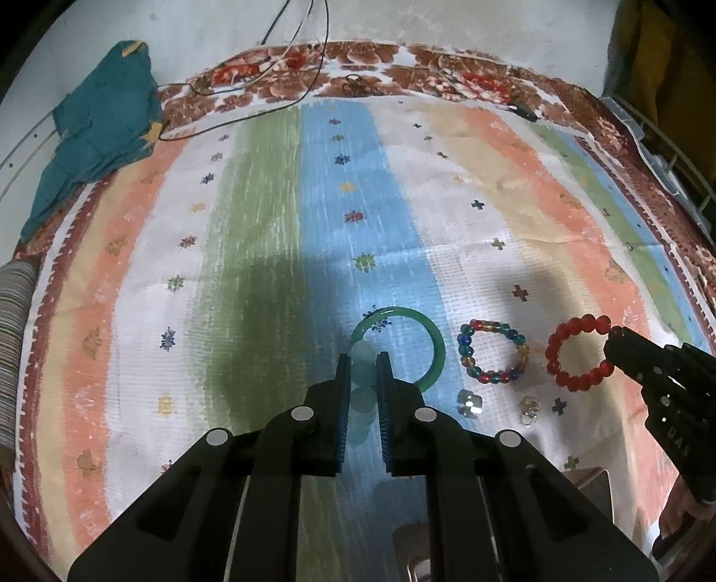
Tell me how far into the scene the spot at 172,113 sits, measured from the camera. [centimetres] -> 44.0 centimetres.
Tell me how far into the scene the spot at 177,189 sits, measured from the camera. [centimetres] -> 30.3 centimetres.
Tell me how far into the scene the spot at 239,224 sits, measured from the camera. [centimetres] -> 27.0 centimetres.
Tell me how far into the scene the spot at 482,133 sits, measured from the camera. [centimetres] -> 40.6 centimetres.
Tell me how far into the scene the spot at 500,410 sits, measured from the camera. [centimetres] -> 18.5 centimetres.
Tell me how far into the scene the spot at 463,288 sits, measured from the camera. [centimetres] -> 23.7 centimetres.
